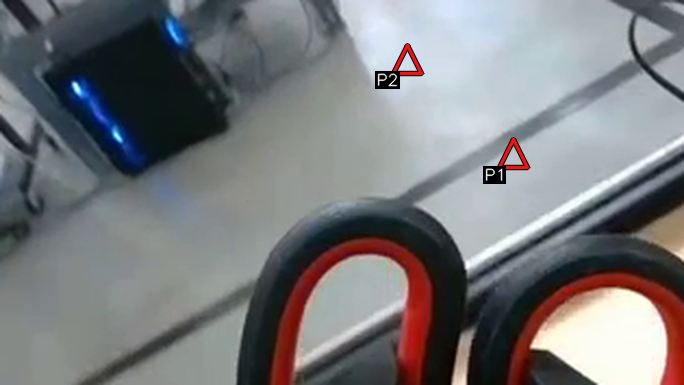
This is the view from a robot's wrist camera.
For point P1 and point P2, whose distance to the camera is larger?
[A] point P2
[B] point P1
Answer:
A
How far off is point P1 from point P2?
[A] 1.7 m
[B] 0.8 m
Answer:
B
